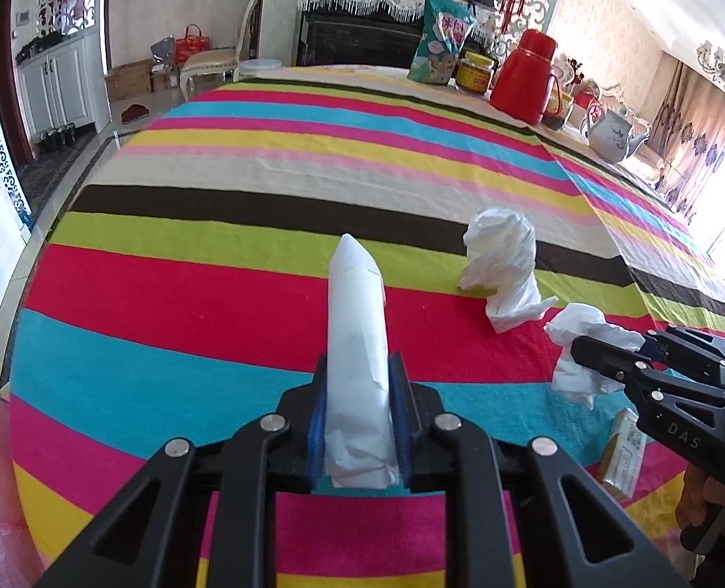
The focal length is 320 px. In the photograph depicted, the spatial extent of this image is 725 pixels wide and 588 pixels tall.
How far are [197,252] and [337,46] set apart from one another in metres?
2.275

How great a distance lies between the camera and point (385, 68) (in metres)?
0.666

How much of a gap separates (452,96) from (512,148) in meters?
0.251

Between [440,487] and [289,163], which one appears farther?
[289,163]

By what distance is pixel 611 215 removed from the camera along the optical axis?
0.389 meters

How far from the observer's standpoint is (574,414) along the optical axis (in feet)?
0.555

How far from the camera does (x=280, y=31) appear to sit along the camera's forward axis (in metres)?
1.734

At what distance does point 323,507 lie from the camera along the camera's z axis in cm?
12.2

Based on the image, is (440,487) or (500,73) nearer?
(440,487)

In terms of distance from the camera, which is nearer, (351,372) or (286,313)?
(351,372)

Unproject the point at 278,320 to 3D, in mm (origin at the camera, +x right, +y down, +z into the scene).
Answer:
(-49, 15, 181)

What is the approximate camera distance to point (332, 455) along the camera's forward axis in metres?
0.090

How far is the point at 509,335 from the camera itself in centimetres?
20.3

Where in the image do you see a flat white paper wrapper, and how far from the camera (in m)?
[357, 348], 0.109 m

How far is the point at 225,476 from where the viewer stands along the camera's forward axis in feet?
0.182

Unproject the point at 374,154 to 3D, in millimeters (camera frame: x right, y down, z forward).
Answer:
(13, -154, 327)

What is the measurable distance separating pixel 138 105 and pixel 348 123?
9.737ft

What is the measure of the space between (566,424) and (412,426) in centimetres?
15.7
